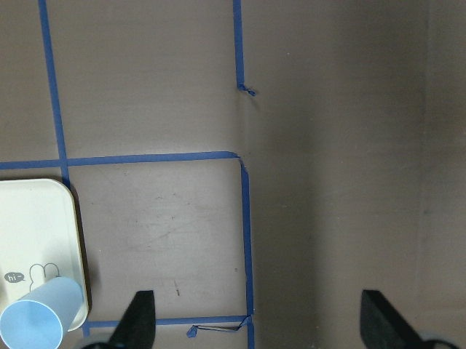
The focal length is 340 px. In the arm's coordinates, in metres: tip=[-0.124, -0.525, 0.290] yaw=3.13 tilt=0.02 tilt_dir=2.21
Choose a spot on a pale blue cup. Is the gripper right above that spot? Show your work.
Pale blue cup: pixel (36, 321)
Spot straight below the gripper: (243, 190)
Offset right in the image ≈ -0.279 m
Offset up in the image ≈ -0.167 m
Image right, in the arm's axes = (cos(yaw), sin(yaw)) = (cos(3.13), sin(3.13)) = (-1.000, 0.012)
Image up, in the arm's axes = (-sin(yaw), cos(yaw)) = (-0.012, -1.000)
Move = offset right × image right + offset up × image up = -0.279 × (-1.000, 0.012) + (-0.167) × (-0.012, -1.000) = (0.281, 0.164) m
Target = tip + move = (-0.124, -0.525) + (0.281, 0.164) = (0.157, -0.361) m
Distance to move = √(0.281² + 0.164²) = 0.325 m
Lined up (within 0.02 m)? 0.325 ≥ 0.02, so no
